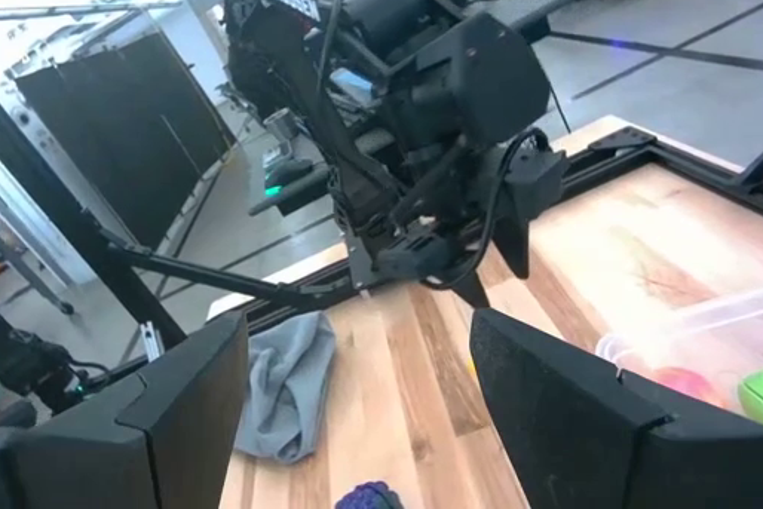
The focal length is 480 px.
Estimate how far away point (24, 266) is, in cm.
402.8
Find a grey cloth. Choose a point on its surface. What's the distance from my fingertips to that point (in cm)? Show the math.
Where the fingertips would meet: pixel (361, 327), depth ≈ 10.9 cm
Grey cloth: pixel (291, 350), depth ≈ 57.9 cm
Forward = object depth − fingertip depth = 57.9 − 10.9 = 47.0 cm
Right of the fingertips ≈ -3.8 cm
Down from the fingertips ≈ 10.8 cm
Distance = √(forward² + right² + down²) = √(47.0² + (-3.8)² + 10.8²) = 48.4 cm
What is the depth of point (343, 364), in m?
0.605
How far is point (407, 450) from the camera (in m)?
0.458
